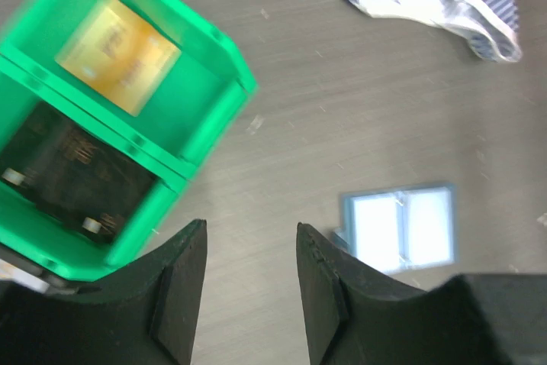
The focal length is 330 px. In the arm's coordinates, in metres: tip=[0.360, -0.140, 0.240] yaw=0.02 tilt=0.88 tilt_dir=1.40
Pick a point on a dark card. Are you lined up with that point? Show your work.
Dark card: pixel (73, 172)
Where the gripper would land, going straight down: (209, 199)
Offset right in the picture ≈ -0.133 m
Offset up in the picture ≈ 0.029 m
Picture right, in the arm's axes = (cos(yaw), sin(yaw)) = (cos(0.02), sin(0.02)) = (1.000, 0.020)
Picture up, in the arm's axes = (-sin(yaw), cos(yaw)) = (-0.020, 1.000)
Move = offset right × picture right + offset up × picture up = -0.133 × (1.000, 0.020) + 0.029 × (-0.020, 1.000) = (-0.134, 0.026) m
Goal = tip + move = (0.360, -0.140) + (-0.134, 0.026) = (0.226, -0.114) m
Distance to move = √((-0.134)² + 0.026²) = 0.136 m
Lined up (within 0.02 m)? 0.136 ≥ 0.02, so no
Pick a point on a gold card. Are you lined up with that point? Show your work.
Gold card: pixel (119, 57)
Where the gripper would land, going straight down: (209, 199)
Offset right in the picture ≈ -0.090 m
Offset up in the picture ≈ 0.143 m
Picture right, in the arm's axes = (cos(yaw), sin(yaw)) = (cos(0.02), sin(0.02)) = (1.000, 0.020)
Picture up, in the arm's axes = (-sin(yaw), cos(yaw)) = (-0.020, 1.000)
Move = offset right × picture right + offset up × picture up = -0.090 × (1.000, 0.020) + 0.143 × (-0.020, 1.000) = (-0.093, 0.141) m
Goal = tip + move = (0.360, -0.140) + (-0.093, 0.141) = (0.267, 0.001) m
Distance to move = √((-0.093)² + 0.141²) = 0.169 m
Lined up (within 0.02 m)? 0.169 ≥ 0.02, so no
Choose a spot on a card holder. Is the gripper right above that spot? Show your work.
Card holder: pixel (399, 229)
Where the gripper would land, going straight down: (209, 199)
Offset right in the picture ≈ 0.233 m
Offset up in the picture ≈ -0.041 m
Picture right, in the arm's axes = (cos(yaw), sin(yaw)) = (cos(0.02), sin(0.02)) = (1.000, 0.020)
Picture up, in the arm's axes = (-sin(yaw), cos(yaw)) = (-0.020, 1.000)
Move = offset right × picture right + offset up × picture up = 0.233 × (1.000, 0.020) + (-0.041) × (-0.020, 1.000) = (0.234, -0.036) m
Goal = tip + move = (0.360, -0.140) + (0.234, -0.036) = (0.594, -0.176) m
Distance to move = √(0.234² + (-0.036)²) = 0.237 m
Lined up (within 0.02 m)? 0.237 ≥ 0.02, so no
